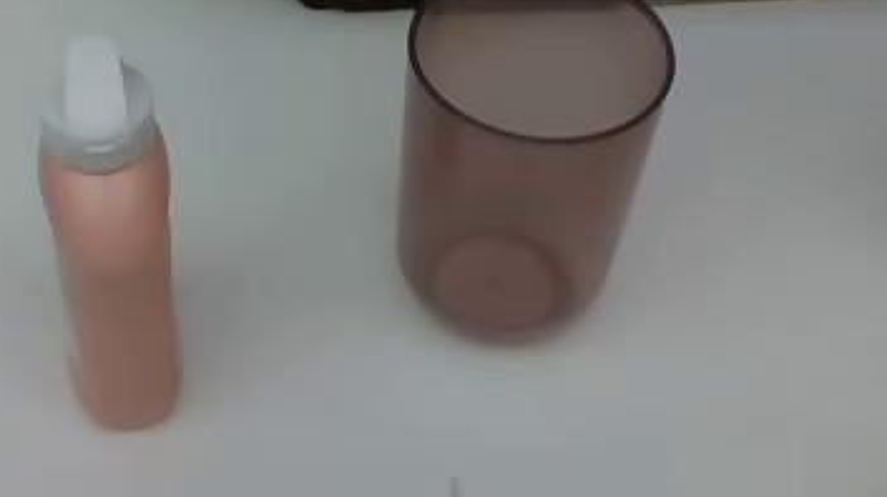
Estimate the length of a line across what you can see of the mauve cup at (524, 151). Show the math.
Physical span ≈ 6.4 cm
Endpoints: (406, 112), (635, 189)
Span in the image = √((635 − 406)² + (189 − 112)²) = 242 px
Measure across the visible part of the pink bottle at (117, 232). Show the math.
Physical span ≈ 2.9 cm
Endpoints: (54, 236), (169, 229)
Span in the image = √((169 − 54)² + (236 − 229)²) = 115 px
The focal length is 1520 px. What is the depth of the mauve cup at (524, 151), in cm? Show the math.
Distance from the camera = focal length × physical span ÷ span in the image = 1520 × 6.4 ÷ 242 = 40.2 cm
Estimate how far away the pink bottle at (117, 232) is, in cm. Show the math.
Distance from the camera = focal length × physical span ÷ span in the image = 1520 × 2.9 ÷ 115 = 38.3 cm
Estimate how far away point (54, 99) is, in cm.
37.6
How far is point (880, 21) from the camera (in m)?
0.552
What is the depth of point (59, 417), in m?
0.443
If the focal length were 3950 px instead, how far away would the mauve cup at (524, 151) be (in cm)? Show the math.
Distance from the camera = focal length × physical span ÷ span in the image = 3950 × 6.4 ÷ 242 = 104.5 cm
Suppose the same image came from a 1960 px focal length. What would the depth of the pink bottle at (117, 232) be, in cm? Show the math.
Distance from the camera = focal length × physical span ÷ span in the image = 1960 × 2.9 ÷ 115 = 49.4 cm
